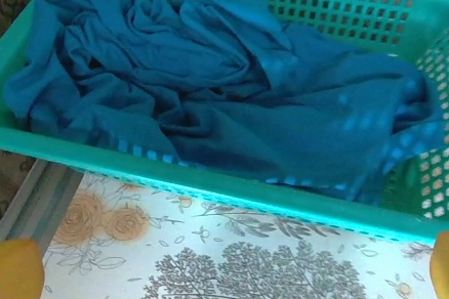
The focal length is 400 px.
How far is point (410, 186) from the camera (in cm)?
31.6
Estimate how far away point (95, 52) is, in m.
0.31
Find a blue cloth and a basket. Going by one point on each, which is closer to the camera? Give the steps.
Blue cloth: pixel (198, 79), depth: about 32.2 cm
Basket: pixel (427, 6), depth: about 35.9 cm
Compare the depths: 32.2 < 35.9
Closer: blue cloth
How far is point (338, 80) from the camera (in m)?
0.33
